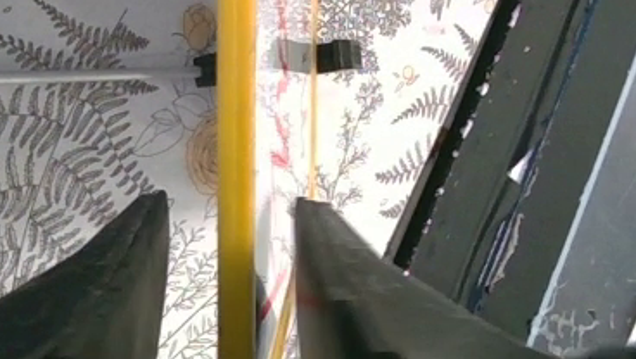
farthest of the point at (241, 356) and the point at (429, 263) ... the point at (429, 263)
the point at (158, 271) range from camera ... 152 millimetres
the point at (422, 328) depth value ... 85 millimetres
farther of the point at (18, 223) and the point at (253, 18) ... the point at (18, 223)
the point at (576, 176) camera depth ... 492 millimetres
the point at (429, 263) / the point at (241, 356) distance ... 309 millimetres
